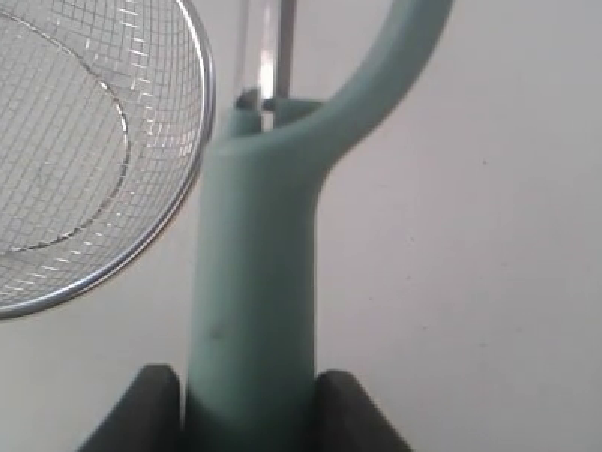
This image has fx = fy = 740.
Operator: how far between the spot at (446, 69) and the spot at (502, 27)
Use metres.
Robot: The distance is about 0.037 metres.
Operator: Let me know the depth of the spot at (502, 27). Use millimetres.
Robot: Maybe 393 millimetres.
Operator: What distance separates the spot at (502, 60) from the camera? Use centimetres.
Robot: It's 38.7 centimetres away.
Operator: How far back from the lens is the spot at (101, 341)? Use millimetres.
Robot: Looks like 345 millimetres.
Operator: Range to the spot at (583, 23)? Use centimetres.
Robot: It's about 39.3 centimetres away.
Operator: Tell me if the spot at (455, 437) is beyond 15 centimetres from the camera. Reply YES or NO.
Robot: YES
